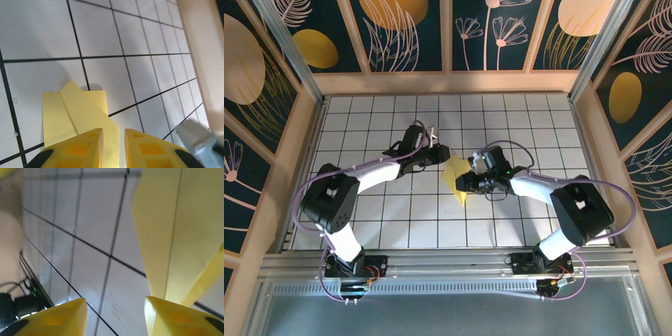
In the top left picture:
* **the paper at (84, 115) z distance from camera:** 0.20 metres
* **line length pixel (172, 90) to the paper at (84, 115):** 0.29 metres
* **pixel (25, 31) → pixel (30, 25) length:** 0.01 metres
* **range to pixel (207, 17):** 0.54 metres
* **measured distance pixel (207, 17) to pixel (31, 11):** 0.63 metres
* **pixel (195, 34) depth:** 0.57 metres
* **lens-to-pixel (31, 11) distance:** 0.18 metres
